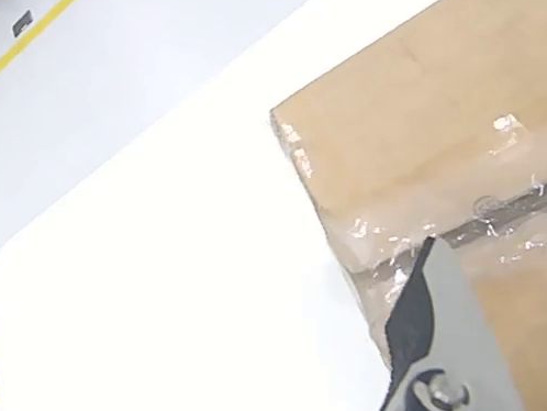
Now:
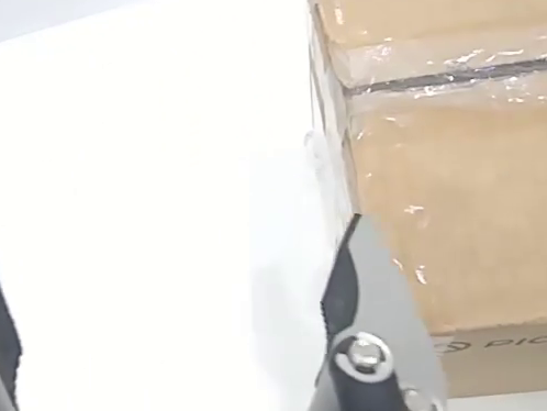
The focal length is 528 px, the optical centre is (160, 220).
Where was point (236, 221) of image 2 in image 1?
[312, 367]
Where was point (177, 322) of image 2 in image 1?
out of view
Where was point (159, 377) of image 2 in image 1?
out of view
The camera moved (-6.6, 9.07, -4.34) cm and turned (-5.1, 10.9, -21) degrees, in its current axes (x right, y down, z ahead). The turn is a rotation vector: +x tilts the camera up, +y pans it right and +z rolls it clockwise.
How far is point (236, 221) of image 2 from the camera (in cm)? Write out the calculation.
In image 1: (312, 367)
Lens distortion: small
With the camera's turn undone = (312, 367) rotated by (5.1, -10.9, 21) degrees = (157, 340)
Shift in y = 340 - 221 = 119 px
Pixels from centre = 340 - 220 = 120 px
Depth = (focal length · move down - pixels from centre · move ahead) / shift = (528 · 9.07 - 120 · (-4.34)) / 119 = (4788.96 - (-520.8)) / 119 = 5309.76 / 119 = 44.6 cm
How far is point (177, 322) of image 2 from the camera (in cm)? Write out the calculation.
In image 1: out of view, so can't triangulate
Depth ≈ 41.2 cm
